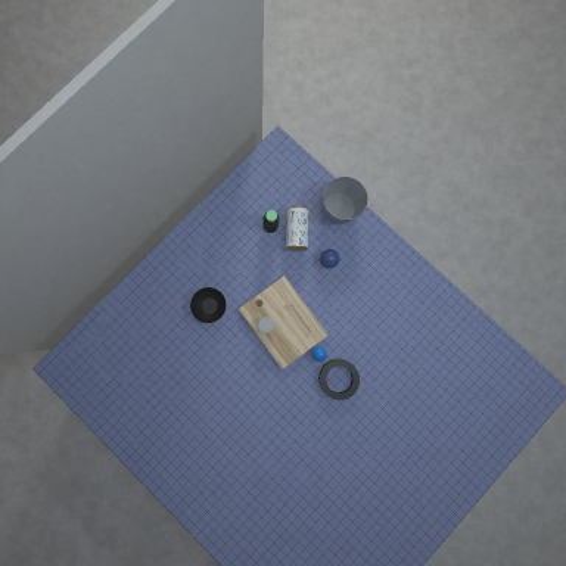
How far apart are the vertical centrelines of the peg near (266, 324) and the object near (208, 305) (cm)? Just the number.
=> 17.6
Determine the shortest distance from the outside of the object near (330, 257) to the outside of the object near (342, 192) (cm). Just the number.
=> 7.8
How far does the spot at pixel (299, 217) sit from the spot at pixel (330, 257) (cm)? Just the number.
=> 14.5
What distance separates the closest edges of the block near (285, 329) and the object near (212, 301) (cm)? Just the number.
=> 3.8
